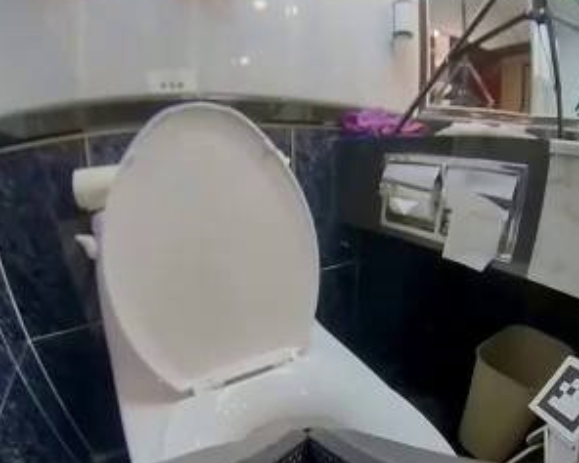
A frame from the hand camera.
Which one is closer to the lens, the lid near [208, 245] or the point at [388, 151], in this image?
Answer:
the lid near [208, 245]
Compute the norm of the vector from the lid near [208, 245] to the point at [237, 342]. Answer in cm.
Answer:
17.1 cm
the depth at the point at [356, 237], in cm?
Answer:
90.6 cm
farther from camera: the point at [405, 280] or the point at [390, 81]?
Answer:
the point at [405, 280]
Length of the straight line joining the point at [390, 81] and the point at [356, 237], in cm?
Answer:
49.0 cm
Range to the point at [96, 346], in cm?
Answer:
60.1 cm
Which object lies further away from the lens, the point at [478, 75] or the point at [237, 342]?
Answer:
the point at [478, 75]
